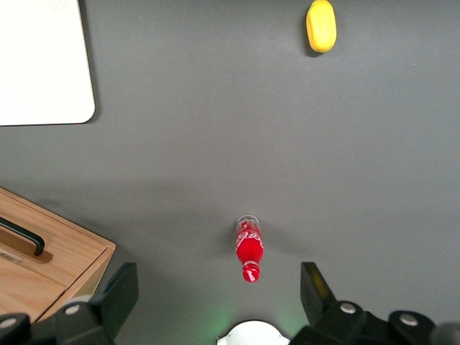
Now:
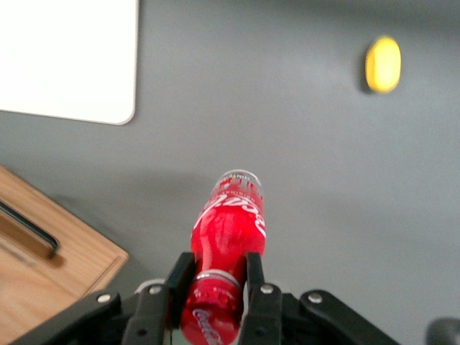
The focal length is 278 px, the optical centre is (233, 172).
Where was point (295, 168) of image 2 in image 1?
[256, 139]
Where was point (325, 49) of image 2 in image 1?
[264, 20]
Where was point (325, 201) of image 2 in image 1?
[291, 166]
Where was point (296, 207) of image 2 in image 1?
[265, 176]
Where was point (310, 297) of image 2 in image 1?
on the gripper
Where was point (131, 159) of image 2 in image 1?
[102, 154]
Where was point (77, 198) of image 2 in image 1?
[59, 199]
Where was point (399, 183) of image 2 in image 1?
[359, 138]
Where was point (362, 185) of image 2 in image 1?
[324, 145]
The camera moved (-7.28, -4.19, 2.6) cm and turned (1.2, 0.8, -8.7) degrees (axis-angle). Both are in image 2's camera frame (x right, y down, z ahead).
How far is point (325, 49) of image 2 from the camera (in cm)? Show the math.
Match in image 1: (264, 20)
Lens distortion: small
With the camera's turn undone = (264, 20) rotated by (-1.2, -0.8, 8.7) degrees = (282, 34)
Shift in x = 282 - 325 = -43 px
Pixels from centre = 282 - 233 = 49 px
Depth = (focal length × move right - pixels from centre × move ahead) / shift = (278 × (-7.28) - 49 × 2.6) / (-43) = (-2023.84 - 127.4) / (-43) = -2151.24 / (-43) = 50.0 cm
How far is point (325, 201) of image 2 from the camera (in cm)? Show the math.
Match in image 1: (291, 166)
Lens distortion: small
With the camera's turn undone = (291, 166) rotated by (-1.2, -0.8, 8.7) degrees = (287, 180)
Shift in x = 287 - 325 = -38 px
Pixels from centre = 287 - 233 = 54 px
Depth = (focal length × move right - pixels from centre × move ahead) / shift = (278 × (-7.28) - 54 × 2.6) / (-38) = (-2023.84 - 140.4) / (-38) = -2164.24 / (-38) = 57.0 cm
